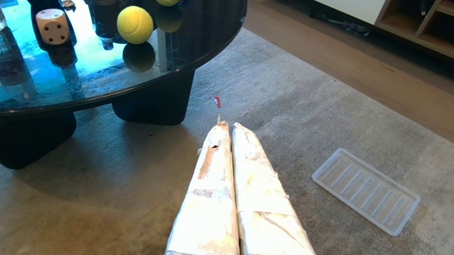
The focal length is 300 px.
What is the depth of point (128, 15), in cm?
53.7
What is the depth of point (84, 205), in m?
0.825
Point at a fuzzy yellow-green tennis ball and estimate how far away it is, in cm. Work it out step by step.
Location: (135, 22)
Edges: (135, 6), (135, 43)
Size in the image = 43 - 6 = 37 px
Physical size ≈ 6.6 cm
Distance from the camera = focal length × physical size / size in the image = 300 × 6.6 / 37 = 53.5 cm
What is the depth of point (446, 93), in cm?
126.0
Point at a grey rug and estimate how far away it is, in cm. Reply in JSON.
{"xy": [57, 225], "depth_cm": 78.5}
